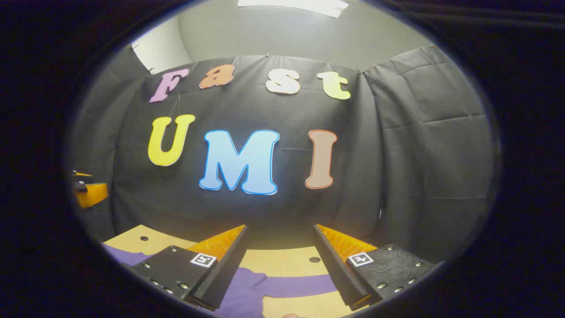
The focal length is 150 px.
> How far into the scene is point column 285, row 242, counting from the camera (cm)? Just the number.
61.6
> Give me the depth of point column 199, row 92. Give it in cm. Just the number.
61.4
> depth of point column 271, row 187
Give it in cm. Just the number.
60.3
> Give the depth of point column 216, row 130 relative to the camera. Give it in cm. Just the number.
58.7
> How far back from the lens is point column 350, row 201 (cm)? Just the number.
65.5
